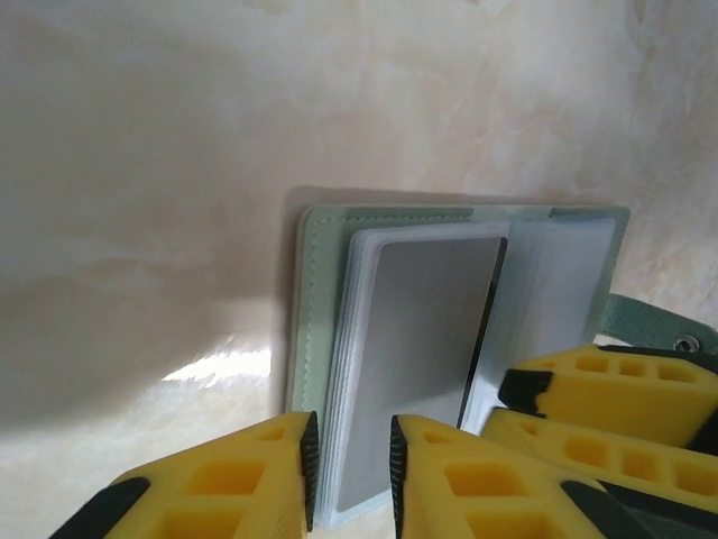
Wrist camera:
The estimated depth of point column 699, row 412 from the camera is 12.9 centimetres.
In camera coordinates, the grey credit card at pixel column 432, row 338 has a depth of 13.8 centimetres.
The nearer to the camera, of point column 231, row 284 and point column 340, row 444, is point column 231, row 284.
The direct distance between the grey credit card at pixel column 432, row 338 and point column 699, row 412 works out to 8.1 centimetres.
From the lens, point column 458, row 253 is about 13.1 centimetres away.
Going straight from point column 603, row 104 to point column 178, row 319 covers 16.2 centimetres.
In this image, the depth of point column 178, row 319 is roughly 9.7 centimetres.
